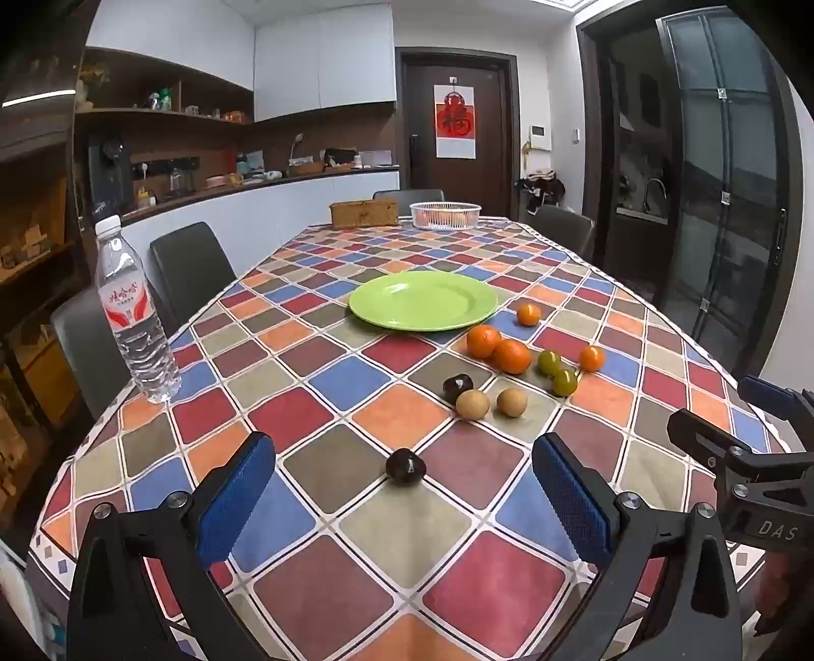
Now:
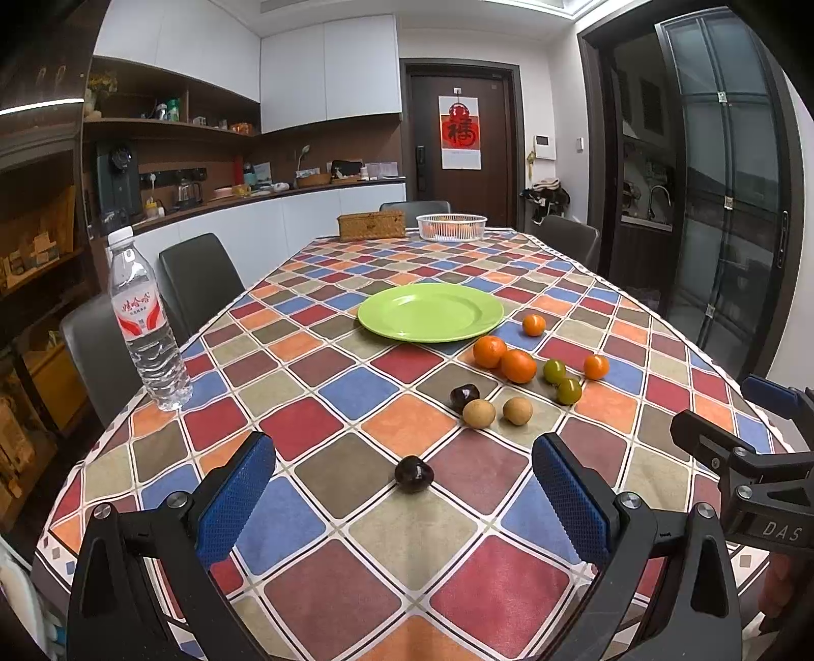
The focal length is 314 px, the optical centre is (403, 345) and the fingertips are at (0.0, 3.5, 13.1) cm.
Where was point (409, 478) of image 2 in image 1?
[401, 472]
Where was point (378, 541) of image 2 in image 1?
[370, 537]
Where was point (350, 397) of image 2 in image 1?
[341, 387]
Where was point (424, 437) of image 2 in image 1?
[416, 428]
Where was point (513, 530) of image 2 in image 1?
[508, 525]
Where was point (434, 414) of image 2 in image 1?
[426, 405]
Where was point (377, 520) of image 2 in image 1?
[368, 515]
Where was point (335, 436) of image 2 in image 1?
[325, 427]
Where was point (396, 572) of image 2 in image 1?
[388, 569]
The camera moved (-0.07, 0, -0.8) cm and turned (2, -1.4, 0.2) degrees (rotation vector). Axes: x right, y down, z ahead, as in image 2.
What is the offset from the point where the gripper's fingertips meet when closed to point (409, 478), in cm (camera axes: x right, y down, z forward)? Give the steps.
Match in image 1: (401, 472)
Lens distortion: small
Corrected for the turn = (401, 472) rotated by (-2, 1.4, -0.2) degrees = (409, 485)
Shift in y = 485 − 478 = 7 px, too small to triangulate
Depth ≈ 21.0 cm
Right of the camera ≈ 0.5 cm
Down from the camera ≈ 9.5 cm
From the fingertips = (right, down, depth) − fingertips = (0.5, 9.5, 21.0) − (0.0, 3.5, 13.1) = (0.5, 6.0, 7.9) cm
Is that point where the fingertips would close? no
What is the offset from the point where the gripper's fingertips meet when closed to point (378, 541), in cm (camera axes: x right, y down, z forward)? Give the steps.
Match in image 1: (370, 537)
Lens distortion: too large to triangulate
Depth ≈ 18.2 cm
Right of the camera ≈ -1.7 cm
Down from the camera ≈ 13.3 cm
From the fingertips = (right, down, depth) − fingertips = (-1.7, 13.3, 18.2) − (0.0, 3.5, 13.1) = (-1.7, 9.8, 5.1) cm
Is that point where the fingertips would close? no
